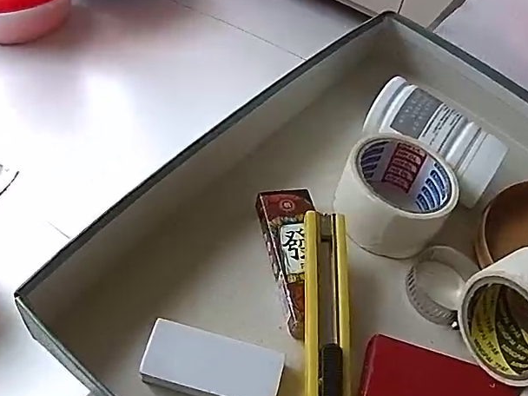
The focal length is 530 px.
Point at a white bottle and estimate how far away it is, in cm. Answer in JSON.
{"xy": [442, 128], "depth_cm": 23.6}
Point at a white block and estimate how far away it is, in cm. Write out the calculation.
Location: (212, 365)
Opposite edges: (145, 348), (279, 386)
Span in the image = sqrt((279 - 145)^2 + (386 - 348)^2) = 139 px
Actual span ≈ 5.0 cm
Depth = focal length * actual span / span in the image = 530 * 5.0 / 139 = 19.1 cm
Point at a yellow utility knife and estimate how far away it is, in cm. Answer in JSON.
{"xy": [326, 359], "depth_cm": 18.9}
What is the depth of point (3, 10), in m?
1.052
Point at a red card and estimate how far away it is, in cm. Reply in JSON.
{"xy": [425, 389], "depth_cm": 19.2}
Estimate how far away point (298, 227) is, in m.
0.224
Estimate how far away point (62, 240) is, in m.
0.857
